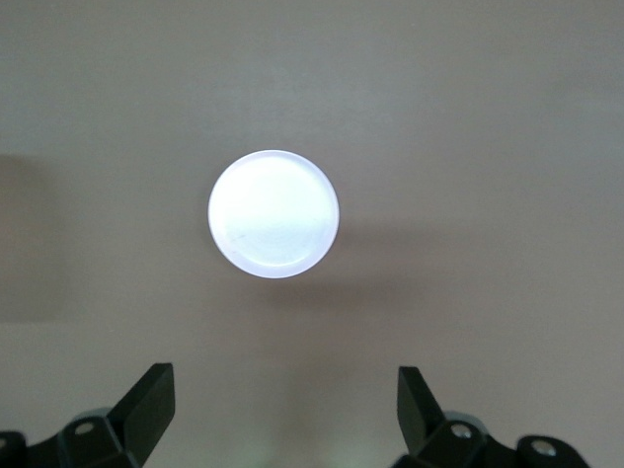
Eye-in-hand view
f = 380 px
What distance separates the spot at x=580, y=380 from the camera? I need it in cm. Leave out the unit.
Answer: 60
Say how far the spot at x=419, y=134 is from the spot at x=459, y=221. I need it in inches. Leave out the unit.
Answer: 6
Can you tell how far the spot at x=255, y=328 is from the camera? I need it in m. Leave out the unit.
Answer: 0.60
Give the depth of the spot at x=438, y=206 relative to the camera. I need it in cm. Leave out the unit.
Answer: 56
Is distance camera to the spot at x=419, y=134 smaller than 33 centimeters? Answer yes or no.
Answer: no
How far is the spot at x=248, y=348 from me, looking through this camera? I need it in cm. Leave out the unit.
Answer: 60
